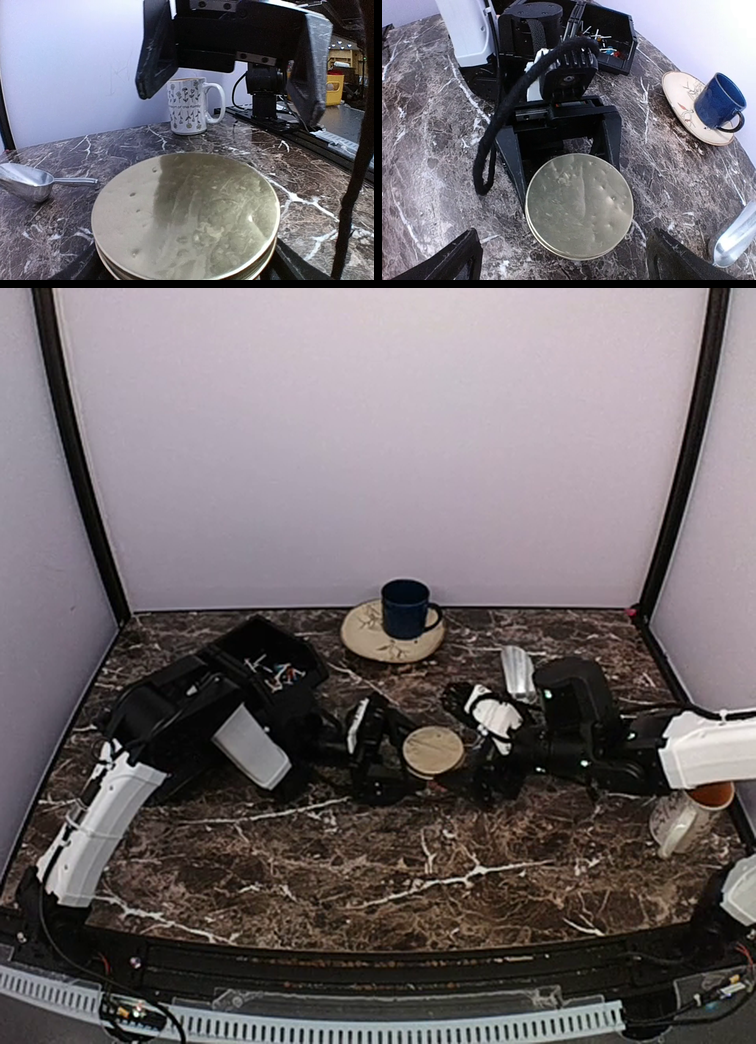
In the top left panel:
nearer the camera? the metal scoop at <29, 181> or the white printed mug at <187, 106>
the metal scoop

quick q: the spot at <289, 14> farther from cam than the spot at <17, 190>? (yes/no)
no

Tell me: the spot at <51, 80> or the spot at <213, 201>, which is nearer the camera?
the spot at <213, 201>

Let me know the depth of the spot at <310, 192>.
201 mm

